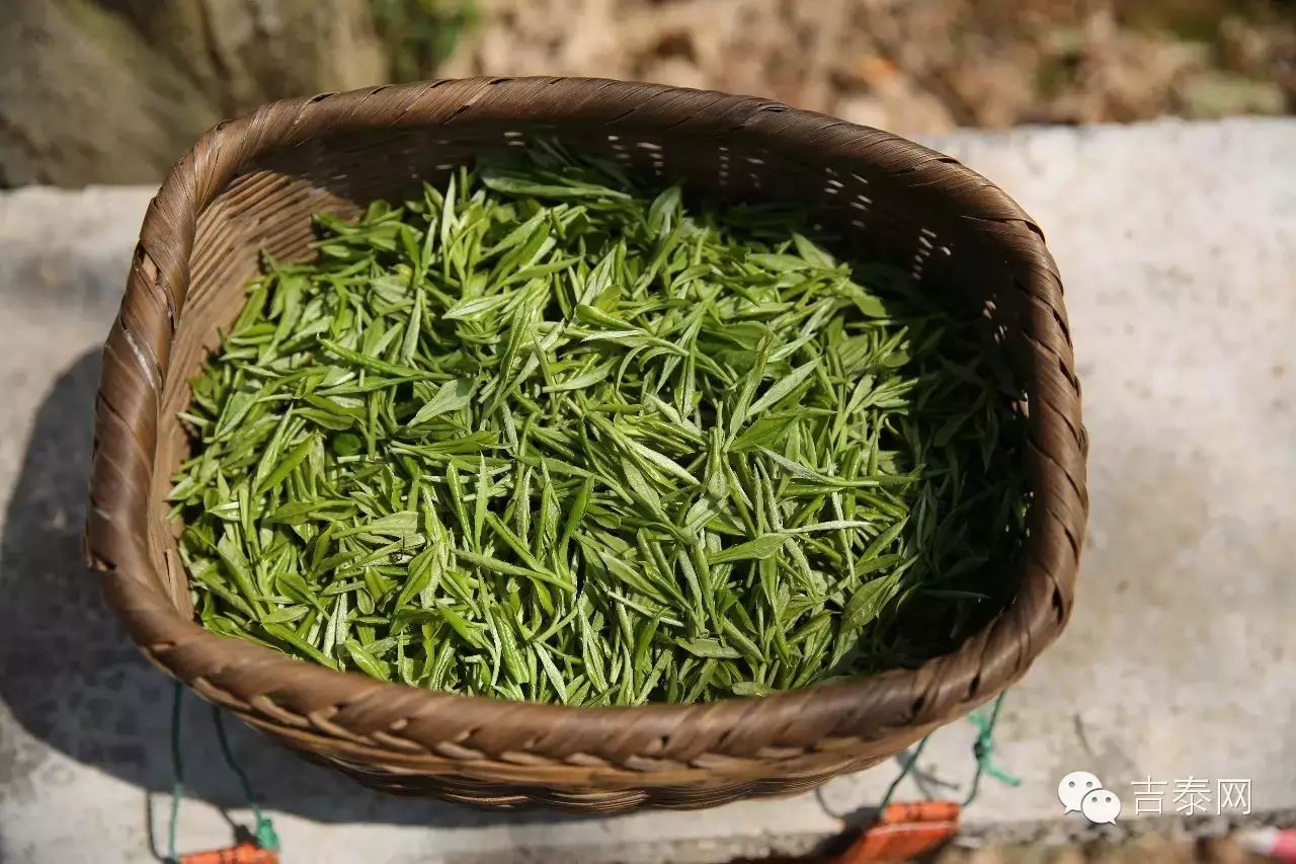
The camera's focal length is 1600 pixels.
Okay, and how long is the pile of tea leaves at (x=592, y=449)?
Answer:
9.5 in
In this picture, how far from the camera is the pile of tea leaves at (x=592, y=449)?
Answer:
18.3 in
